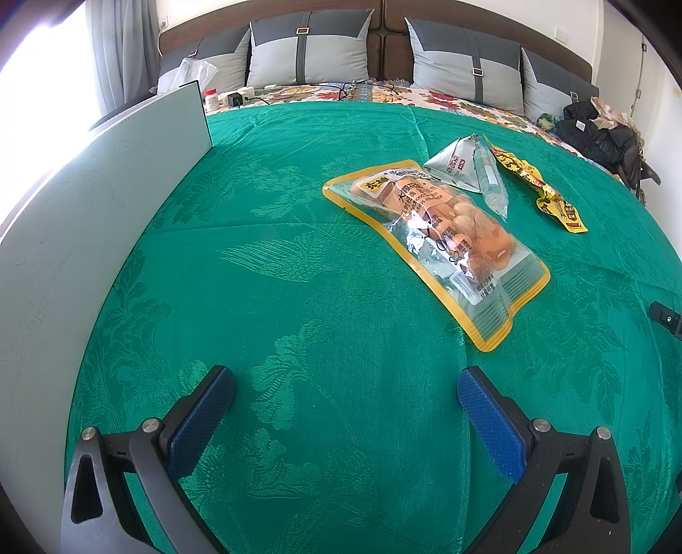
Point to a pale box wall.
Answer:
[106,204]

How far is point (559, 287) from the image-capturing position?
0.469ft

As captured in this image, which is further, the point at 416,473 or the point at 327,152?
the point at 327,152

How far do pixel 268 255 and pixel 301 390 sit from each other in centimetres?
8.6

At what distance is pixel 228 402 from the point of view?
9.9 cm

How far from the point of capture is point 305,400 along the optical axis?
0.106 m

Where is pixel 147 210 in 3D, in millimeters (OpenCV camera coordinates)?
(-179, -75, 180)

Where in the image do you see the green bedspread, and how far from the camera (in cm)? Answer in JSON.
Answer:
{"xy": [298, 264], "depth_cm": 15.2}

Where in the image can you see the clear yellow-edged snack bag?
(443, 238)

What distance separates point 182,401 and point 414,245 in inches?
5.55

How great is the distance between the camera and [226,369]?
0.103 m

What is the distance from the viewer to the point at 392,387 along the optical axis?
0.361 feet

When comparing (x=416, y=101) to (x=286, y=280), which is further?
(x=416, y=101)

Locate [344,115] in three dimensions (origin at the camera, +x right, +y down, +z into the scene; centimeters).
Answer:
(-0.1, -26.7, 33.0)

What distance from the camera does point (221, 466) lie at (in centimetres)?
8.6

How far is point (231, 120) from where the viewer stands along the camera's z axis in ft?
1.144

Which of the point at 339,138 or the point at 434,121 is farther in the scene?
the point at 434,121

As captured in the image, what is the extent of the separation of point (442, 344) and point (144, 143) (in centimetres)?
27.8

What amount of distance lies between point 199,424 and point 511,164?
350mm

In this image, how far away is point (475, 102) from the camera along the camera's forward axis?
2.671ft
